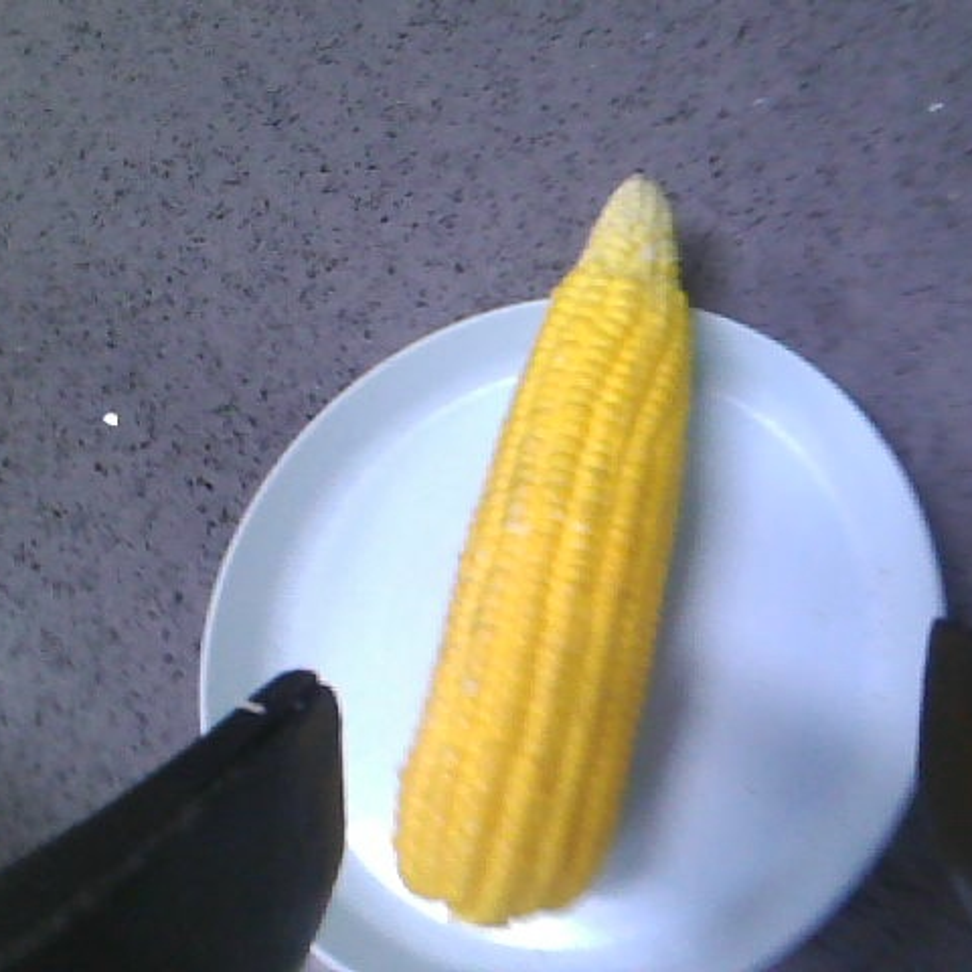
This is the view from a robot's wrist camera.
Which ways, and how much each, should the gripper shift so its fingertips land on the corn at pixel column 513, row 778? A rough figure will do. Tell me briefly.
0.02m left, 0.06m down and 0.07m forward from the fingertips.
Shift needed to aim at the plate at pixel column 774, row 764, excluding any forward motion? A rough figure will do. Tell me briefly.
0.03m right and 0.08m down in the gripper frame.
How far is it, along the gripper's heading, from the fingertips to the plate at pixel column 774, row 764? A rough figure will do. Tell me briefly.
Still 0.10m.
